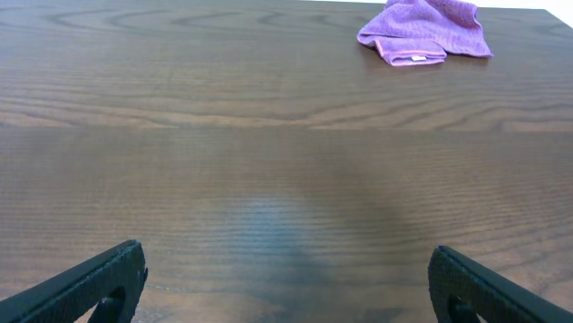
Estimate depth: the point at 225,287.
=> 20.8 cm.
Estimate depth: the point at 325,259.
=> 22.4 cm.
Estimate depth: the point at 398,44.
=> 40.7 cm.
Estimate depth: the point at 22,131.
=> 29.4 cm.
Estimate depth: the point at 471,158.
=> 29.9 cm.
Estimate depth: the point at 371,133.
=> 31.6 cm.
